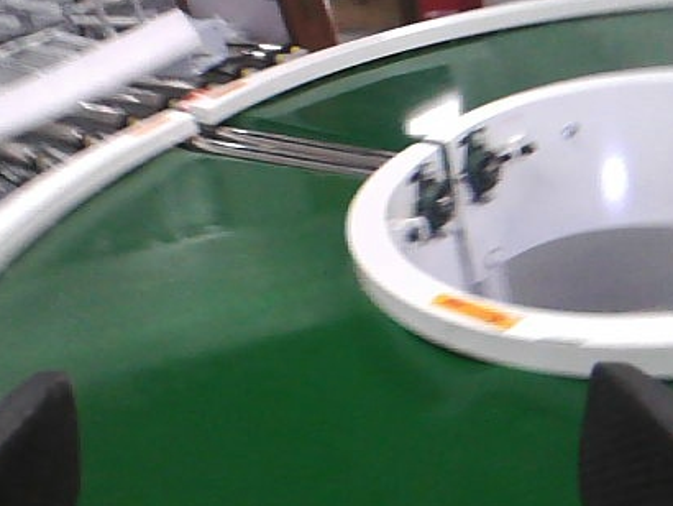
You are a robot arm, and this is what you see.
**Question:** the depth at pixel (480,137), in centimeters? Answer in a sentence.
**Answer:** It's about 108.6 centimetres away.

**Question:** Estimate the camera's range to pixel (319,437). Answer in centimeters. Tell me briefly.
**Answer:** Looks like 65.6 centimetres.

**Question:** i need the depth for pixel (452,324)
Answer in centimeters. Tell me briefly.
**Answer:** Estimated at 69.4 centimetres.

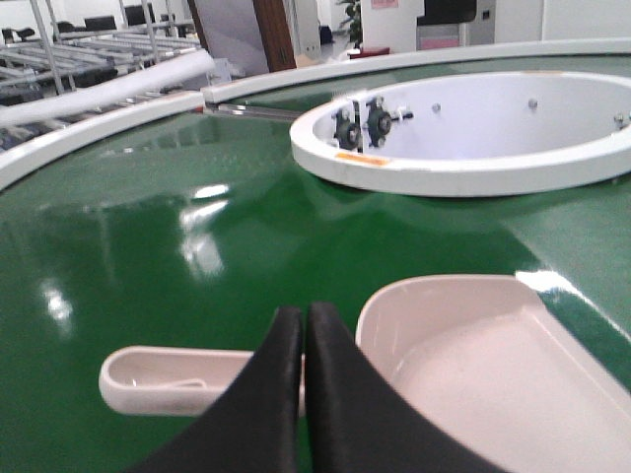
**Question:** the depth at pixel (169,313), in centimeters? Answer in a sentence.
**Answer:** It's about 43.1 centimetres away.

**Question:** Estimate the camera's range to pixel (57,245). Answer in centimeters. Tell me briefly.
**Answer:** Looks like 59.5 centimetres.

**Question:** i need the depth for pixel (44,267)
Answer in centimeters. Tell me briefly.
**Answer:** Estimated at 54.3 centimetres.

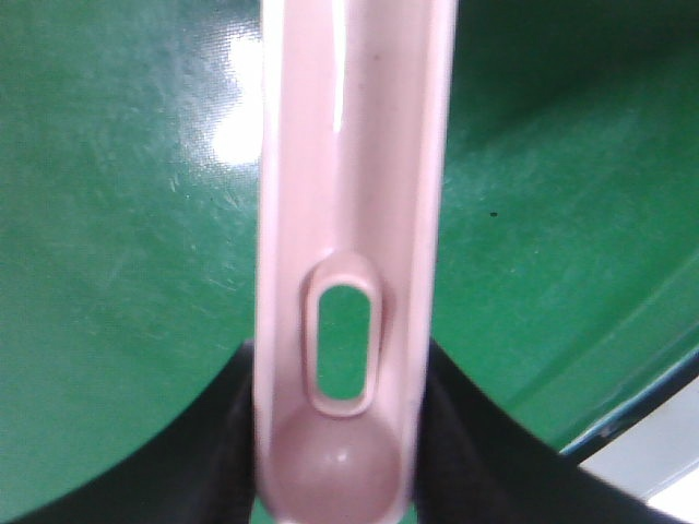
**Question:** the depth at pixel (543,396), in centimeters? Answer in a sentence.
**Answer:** It's about 24.4 centimetres away.

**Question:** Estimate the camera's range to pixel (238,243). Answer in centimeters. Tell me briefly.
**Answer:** Looks like 22.3 centimetres.

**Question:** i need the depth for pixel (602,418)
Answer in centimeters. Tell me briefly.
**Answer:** Estimated at 24.8 centimetres.

